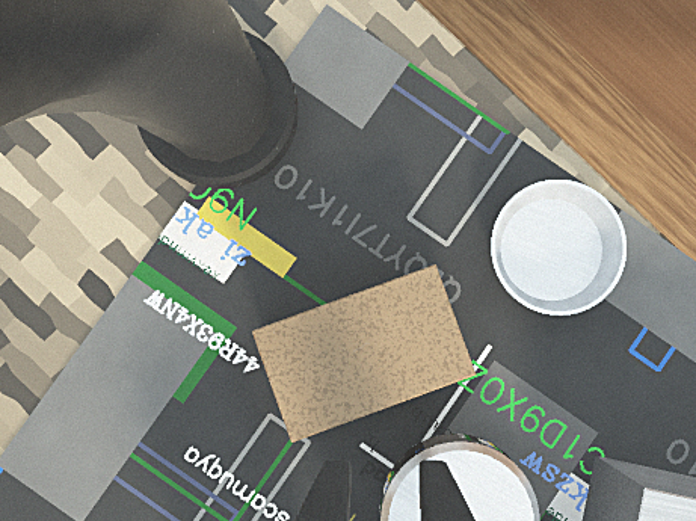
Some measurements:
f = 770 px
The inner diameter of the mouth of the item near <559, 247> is 71 millimetres.
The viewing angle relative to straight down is 4 deg.
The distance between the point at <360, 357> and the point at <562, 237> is 139 millimetres.
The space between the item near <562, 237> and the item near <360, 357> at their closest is 32 millimetres.
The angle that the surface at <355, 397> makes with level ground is 0 deg.
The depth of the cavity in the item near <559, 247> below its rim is 18 millimetres.
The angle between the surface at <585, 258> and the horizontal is 0 deg.
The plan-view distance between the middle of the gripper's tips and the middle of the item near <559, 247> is 121 millimetres.
